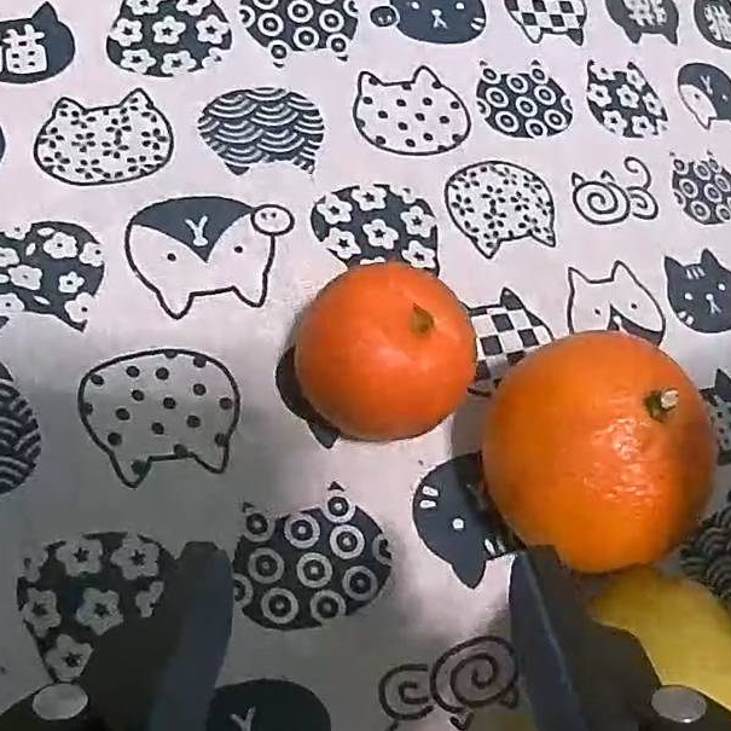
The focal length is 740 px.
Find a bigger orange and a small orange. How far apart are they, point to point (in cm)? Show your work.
Bigger orange: pixel (601, 457), depth ≈ 16.4 cm
Small orange: pixel (386, 342), depth ≈ 17.0 cm
Offset across the image ≈ 5.6 cm
Depth offset = 17.0 − 16.4 = 0.6 cm
Total distance = √(offset across the image² + depth offset²) = √(5.6² + 0.6²) = 5.6 cm
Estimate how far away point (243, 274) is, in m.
0.205
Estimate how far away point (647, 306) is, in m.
0.247
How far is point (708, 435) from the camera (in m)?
0.173
